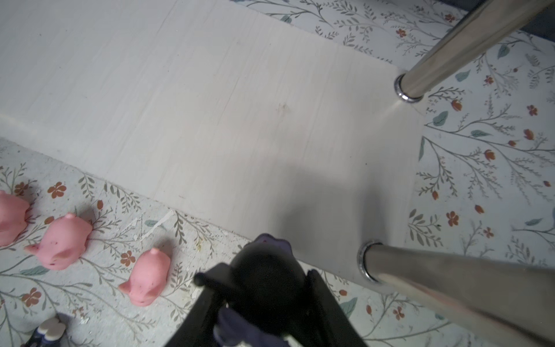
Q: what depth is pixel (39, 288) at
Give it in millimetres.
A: Roughly 188 millimetres.
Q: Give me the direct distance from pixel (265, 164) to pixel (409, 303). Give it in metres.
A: Roughly 0.214 metres.
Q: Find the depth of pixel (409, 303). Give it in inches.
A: Roughly 8.3 inches.
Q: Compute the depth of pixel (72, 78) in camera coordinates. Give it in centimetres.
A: Roughly 16.9 centimetres.
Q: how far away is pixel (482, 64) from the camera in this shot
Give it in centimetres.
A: Roughly 29.1 centimetres.
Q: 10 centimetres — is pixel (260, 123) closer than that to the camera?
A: No.
